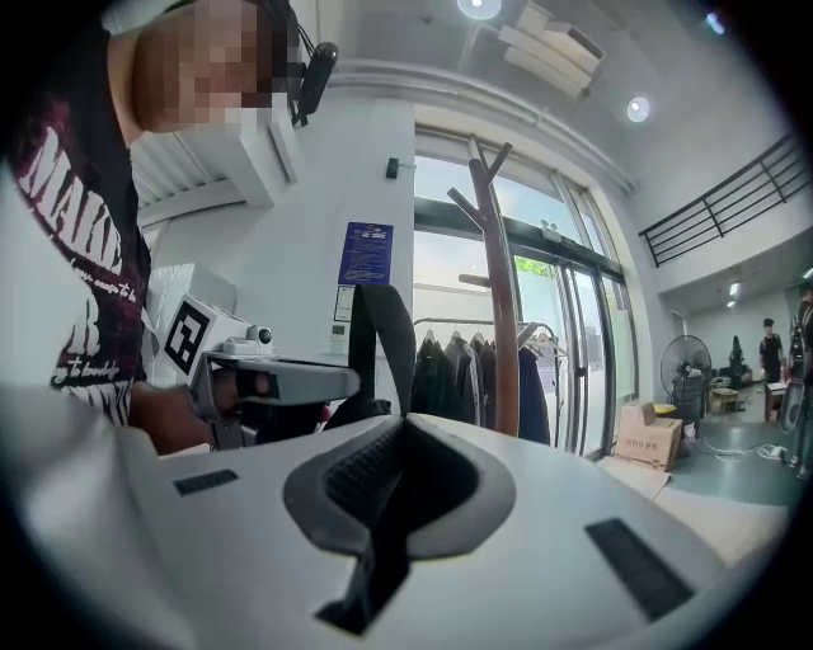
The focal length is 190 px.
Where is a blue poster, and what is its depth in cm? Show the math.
Location: (369, 243)
Edges: (343, 253), (390, 256)
Span in pixels = √((390 - 343)² + (256 - 253)²) = 47 px
Physical span ≈ 29.0 cm
Distance = focal length × physical span / span in pixels = 190 × 29.0 / 47 = 117.2 cm
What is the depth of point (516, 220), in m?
1.738
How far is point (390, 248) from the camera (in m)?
1.149
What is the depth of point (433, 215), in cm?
156.4
